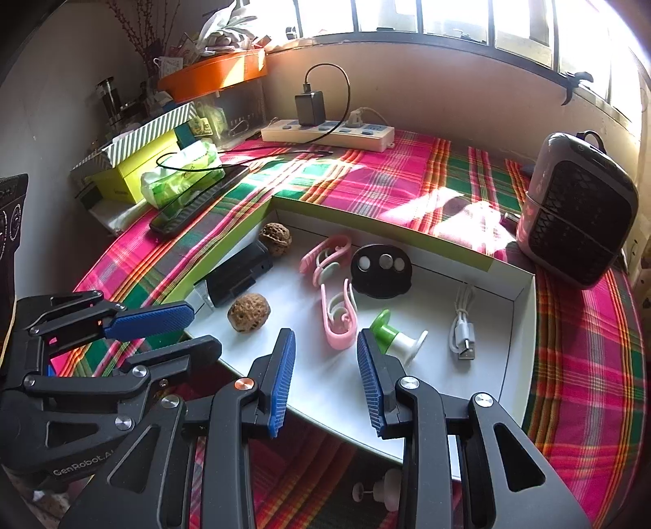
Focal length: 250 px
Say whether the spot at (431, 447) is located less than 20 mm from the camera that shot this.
No

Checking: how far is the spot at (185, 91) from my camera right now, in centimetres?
38.0 cm

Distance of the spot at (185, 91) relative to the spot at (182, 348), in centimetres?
56.9 cm

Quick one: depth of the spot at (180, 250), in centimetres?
25.2 cm

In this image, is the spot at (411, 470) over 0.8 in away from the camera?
Yes

